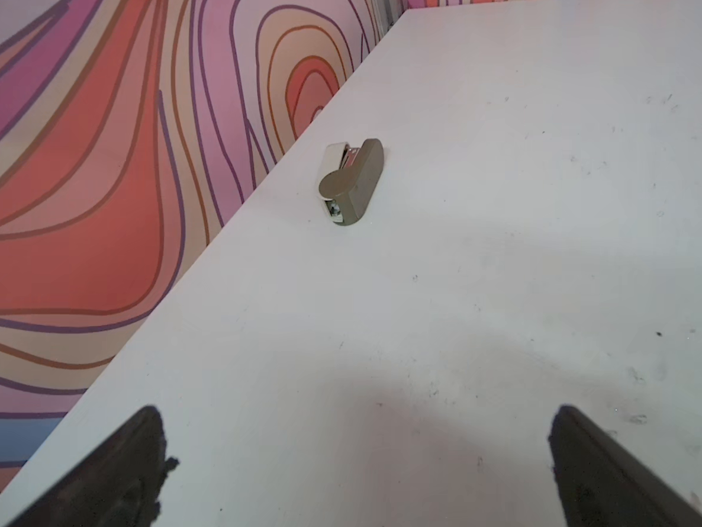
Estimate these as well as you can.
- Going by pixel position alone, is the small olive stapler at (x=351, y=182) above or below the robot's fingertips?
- Above.
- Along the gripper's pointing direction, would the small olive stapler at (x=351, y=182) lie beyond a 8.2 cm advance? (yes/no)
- Yes.
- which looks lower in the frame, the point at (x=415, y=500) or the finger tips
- The point at (x=415, y=500).
